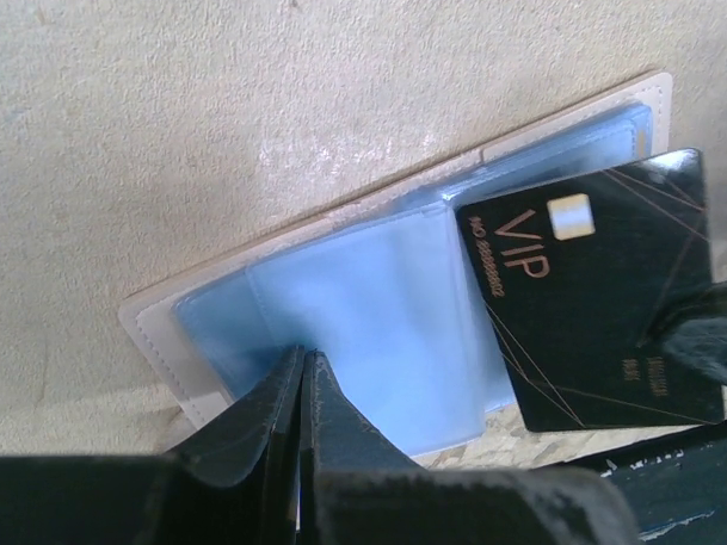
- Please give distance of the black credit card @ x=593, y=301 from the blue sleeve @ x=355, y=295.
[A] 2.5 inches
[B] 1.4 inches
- A
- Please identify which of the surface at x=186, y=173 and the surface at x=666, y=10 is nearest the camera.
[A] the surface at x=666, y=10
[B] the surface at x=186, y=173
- B
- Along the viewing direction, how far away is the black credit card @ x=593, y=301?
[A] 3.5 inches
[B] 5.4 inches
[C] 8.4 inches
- B
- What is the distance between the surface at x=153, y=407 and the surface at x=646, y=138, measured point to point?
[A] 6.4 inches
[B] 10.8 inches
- A
